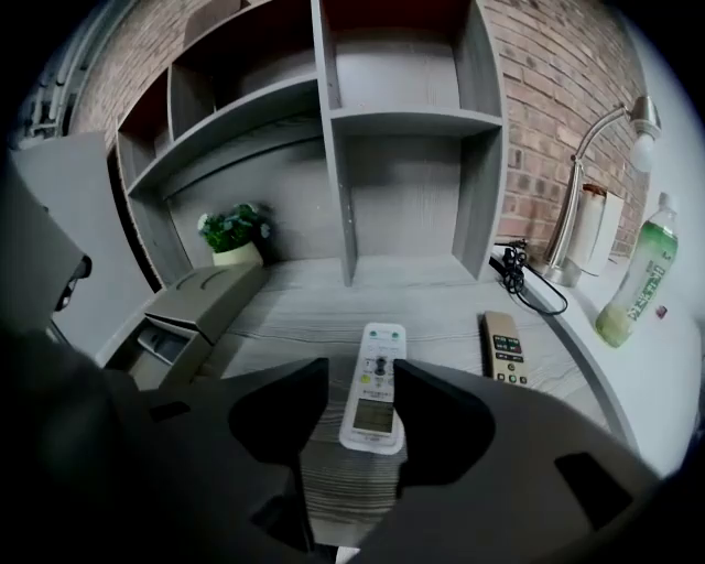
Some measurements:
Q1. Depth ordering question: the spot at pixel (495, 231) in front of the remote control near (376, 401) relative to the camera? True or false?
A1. false

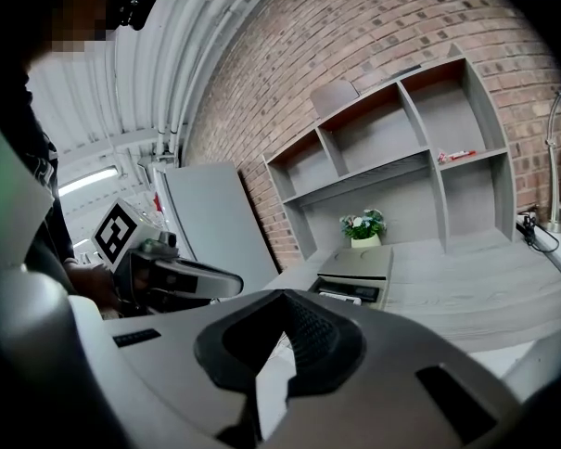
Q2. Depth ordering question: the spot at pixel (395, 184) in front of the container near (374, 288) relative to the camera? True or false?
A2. false

